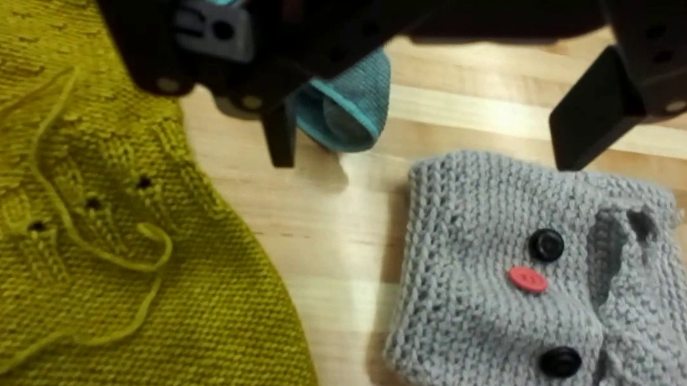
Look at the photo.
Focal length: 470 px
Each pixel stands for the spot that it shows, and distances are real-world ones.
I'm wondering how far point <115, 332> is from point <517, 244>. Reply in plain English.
The straight-line distance between point <517, 244> and point <115, 332> is 7.5 inches.
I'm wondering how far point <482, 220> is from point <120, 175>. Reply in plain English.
The straight-line distance between point <120, 175> and point <482, 220> is 6.8 inches.
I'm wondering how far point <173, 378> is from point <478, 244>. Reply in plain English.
The straight-line distance between point <478, 244> and point <173, 378> is 6.0 inches.
